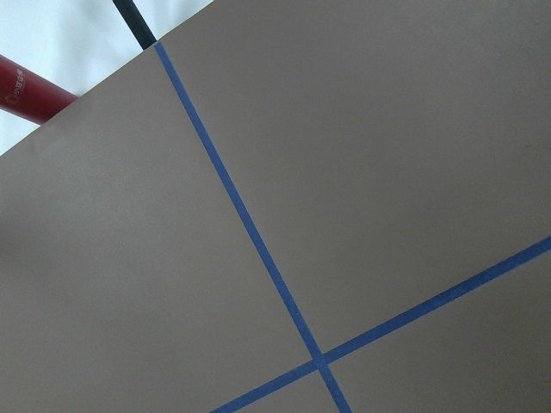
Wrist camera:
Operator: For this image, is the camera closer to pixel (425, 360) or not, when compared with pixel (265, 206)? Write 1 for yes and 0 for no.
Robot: 1
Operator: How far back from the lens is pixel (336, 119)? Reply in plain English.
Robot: The range from the camera to pixel (336, 119) is 39.9cm.
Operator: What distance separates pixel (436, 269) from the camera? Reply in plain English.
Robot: The camera depth at pixel (436, 269) is 35.9cm.
